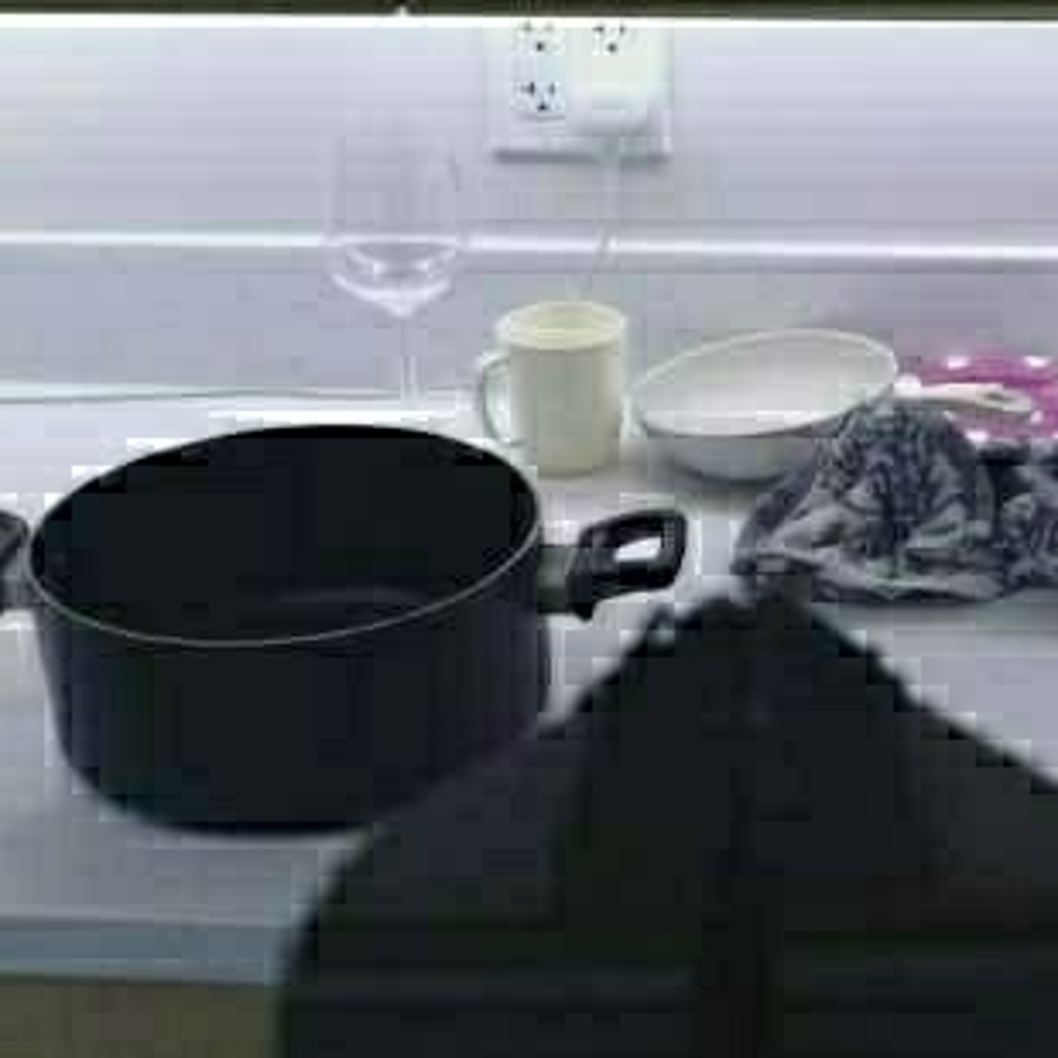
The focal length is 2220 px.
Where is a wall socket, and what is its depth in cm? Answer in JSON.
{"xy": [576, 83], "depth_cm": 129.7}
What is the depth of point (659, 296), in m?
1.34
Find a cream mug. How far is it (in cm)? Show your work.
Pixel: (556, 385)
Endpoints: (554, 299), (554, 474)
Apparent size = 474 - 299 = 175 px
Physical size ~ 10.2 cm
Depth = focal length * physical size / apparent size = 2220 * 10.2 / 175 = 129.4 cm
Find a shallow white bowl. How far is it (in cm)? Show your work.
Pixel: (761, 398)
Endpoints: (646, 435), (895, 373)
Apparent size = sqrt((895 - 646)**2 + (435 - 373)**2) = 257 px
Physical size ~ 15.1 cm
Depth = focal length * physical size / apparent size = 2220 * 15.1 / 257 = 130.4 cm
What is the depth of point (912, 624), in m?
1.11
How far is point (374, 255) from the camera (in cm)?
119.1
